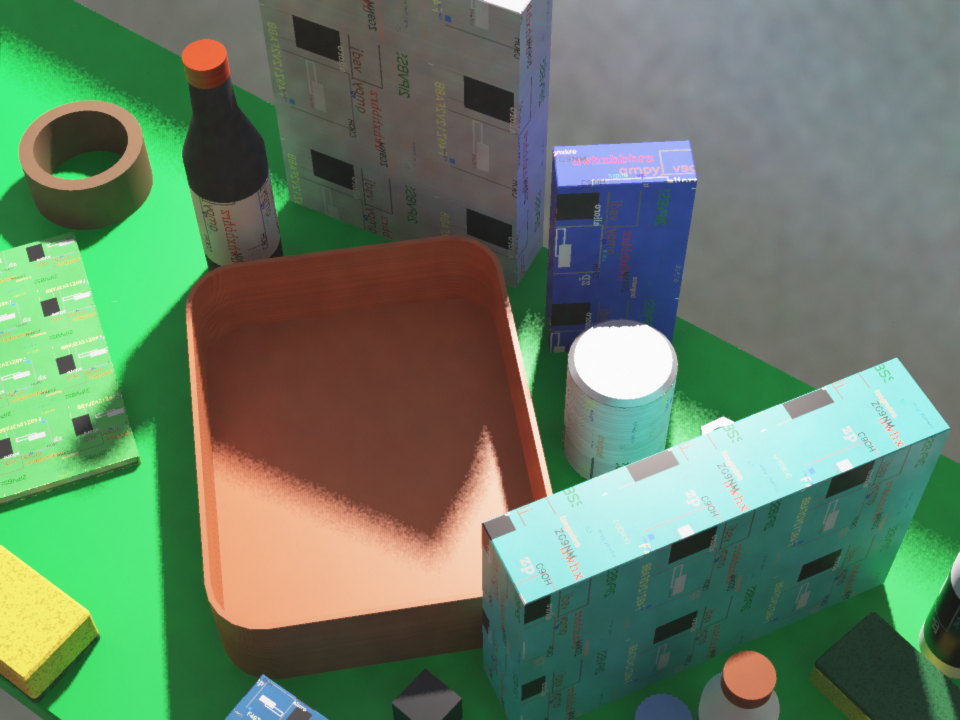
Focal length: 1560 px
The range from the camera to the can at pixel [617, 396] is 103.3 centimetres.
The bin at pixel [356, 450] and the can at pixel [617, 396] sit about 21.3 centimetres from each other.
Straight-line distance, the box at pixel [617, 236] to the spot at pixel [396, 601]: 29.4 centimetres.
